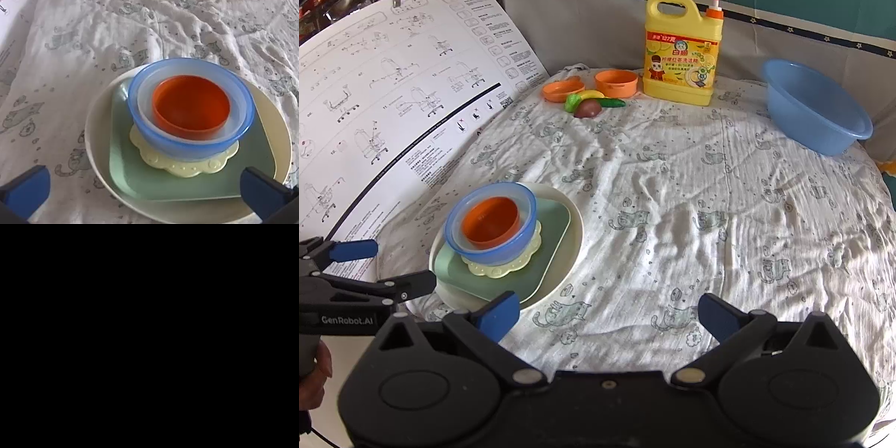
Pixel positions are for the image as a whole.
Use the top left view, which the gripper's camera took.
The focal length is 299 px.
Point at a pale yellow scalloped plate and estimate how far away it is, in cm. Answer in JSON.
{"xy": [183, 164], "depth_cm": 23.7}
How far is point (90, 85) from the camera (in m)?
0.328
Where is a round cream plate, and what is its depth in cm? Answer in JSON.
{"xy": [281, 135], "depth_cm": 25.8}
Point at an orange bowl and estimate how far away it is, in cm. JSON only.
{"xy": [191, 108], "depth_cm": 26.0}
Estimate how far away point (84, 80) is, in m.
0.333
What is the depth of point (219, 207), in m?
0.213
